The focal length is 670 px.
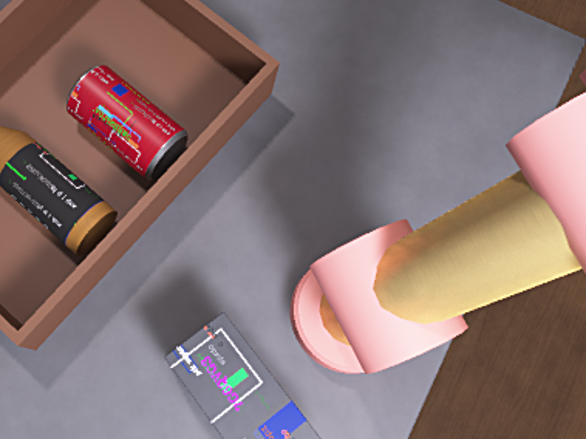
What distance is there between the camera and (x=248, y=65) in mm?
719

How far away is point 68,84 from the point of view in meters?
0.73

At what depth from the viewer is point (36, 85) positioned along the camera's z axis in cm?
72.1

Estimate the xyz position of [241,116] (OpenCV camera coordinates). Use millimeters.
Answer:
(-56, -110, 714)

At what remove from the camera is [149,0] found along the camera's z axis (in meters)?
0.75

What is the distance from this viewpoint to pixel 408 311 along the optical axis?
0.52 meters

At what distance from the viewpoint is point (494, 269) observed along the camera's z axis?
0.45 meters

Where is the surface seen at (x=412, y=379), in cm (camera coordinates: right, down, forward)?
(11.5, 16.1, 70.7)

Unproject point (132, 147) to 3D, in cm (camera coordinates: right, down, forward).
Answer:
(-16.3, -7.3, 66.0)

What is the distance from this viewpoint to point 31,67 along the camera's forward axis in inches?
28.55

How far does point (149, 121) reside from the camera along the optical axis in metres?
0.66

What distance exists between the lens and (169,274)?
695 millimetres
